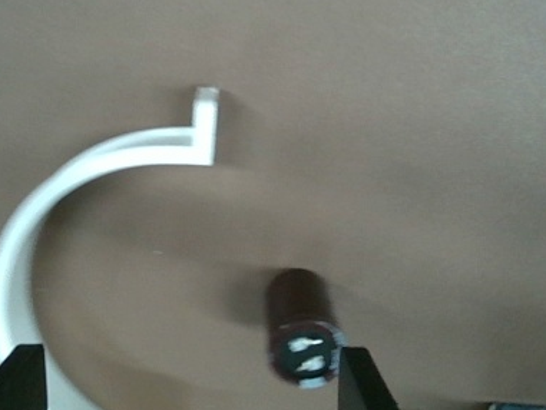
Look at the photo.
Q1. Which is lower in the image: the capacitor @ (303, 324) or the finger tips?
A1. The finger tips

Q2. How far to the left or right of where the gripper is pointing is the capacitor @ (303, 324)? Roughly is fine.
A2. Right 4 centimeters

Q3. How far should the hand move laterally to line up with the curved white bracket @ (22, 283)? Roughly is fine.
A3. Left 8 centimeters

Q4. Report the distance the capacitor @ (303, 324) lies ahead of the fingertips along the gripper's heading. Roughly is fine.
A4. 4 centimeters

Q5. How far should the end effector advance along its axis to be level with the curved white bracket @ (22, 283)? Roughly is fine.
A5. 8 centimeters

